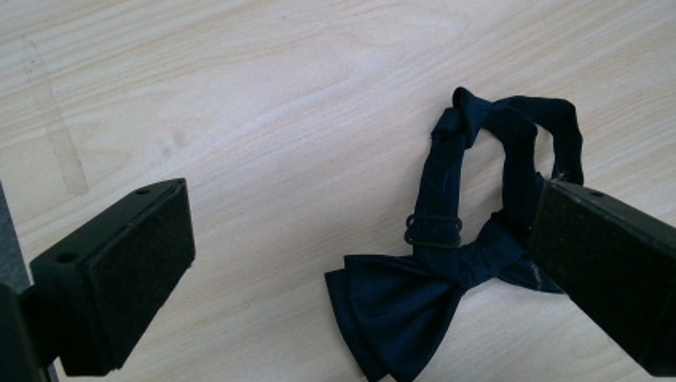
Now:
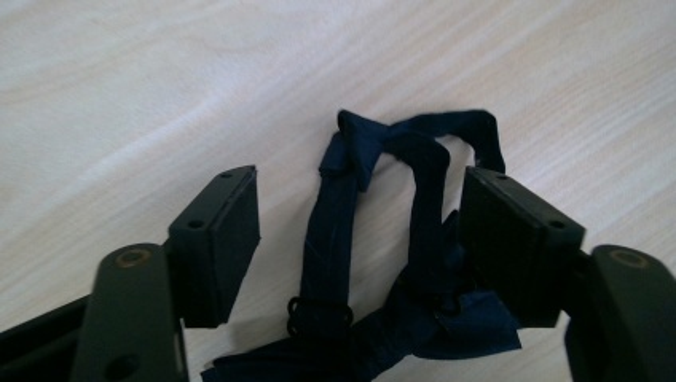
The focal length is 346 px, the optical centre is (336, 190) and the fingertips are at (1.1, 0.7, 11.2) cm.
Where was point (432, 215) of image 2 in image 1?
[525, 169]
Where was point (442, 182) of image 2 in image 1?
[532, 146]
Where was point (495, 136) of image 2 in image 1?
[572, 122]
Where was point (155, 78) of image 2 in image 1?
[319, 58]
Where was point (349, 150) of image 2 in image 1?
[463, 115]
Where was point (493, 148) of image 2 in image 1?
[570, 133]
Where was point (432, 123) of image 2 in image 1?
[526, 105]
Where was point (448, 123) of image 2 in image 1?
[537, 107]
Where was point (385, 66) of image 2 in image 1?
[487, 67]
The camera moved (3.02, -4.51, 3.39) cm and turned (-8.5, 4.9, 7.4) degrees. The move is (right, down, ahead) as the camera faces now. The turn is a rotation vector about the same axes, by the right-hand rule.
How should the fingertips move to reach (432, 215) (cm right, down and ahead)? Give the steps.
Match in image 1: (525, 169)
Lens distortion: small
Corrected for the turn = (525, 169) rotated by (8.5, -4.9, -7.4) degrees = (485, 97)
Parallax in y = 97 − 215 = -118 px
Pixels from centre = 97 − 190 = -93 px
Depth = (focal length × move down − pixels from centre × move ahead) / parallax = (346 × (-4.51) − (-93) × 3.39) / (-118) = (-1560.46 − (-315.27)) / (-118) = -1245.19 / (-118) = 10.6 cm
Right of the camera = (x − centre x) × depth / focal length = (432 − 336) × 10.6 / 346 = 2.9 cm
Down from the camera = (y − centre y) × depth / focal length = (215 − 190) × 10.6 / 346 = 0.8 cm
From the fingertips = (right, down, depth) − fingertips = (2.9, 0.8, 10.6) − (1.1, 0.7, 11.2) = (1.8, 0.1, -0.6) cm
Is that point where the fingertips would close? yes
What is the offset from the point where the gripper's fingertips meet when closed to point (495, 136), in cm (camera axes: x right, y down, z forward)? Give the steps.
Match in image 1: (572, 122)
Lens distortion: small
Corrected for the turn = (572, 122) rotated by (8.5, -4.9, -7.4) degrees = (527, 44)
Parallax in y = 44 − 136 = -92 px
Pixels from centre = 44 − 190 = -146 px
Depth = (focal length × move down − pixels from centre × move ahead) / parallax = (346 × (-4.51) − (-146) × 3.39) / (-92) = (-1560.46 − (-494.94)) / (-92) = -1065.52 / (-92) = 11.6 cm
Right of the camera = (x − centre x) × depth / focal length = (495 − 336) × 11.6 / 346 = 5.3 cm
Down from the camera = (y − centre y) × depth / focal length = (136 − 190) × 11.6 / 346 = -1.8 cm
From the fingertips = (right, down, depth) − fingertips = (5.3, -1.8, 11.6) − (1.1, 0.7, 11.2) = (4.2, -2.5, 0.4) cm
Is that point where the fingertips would close? no
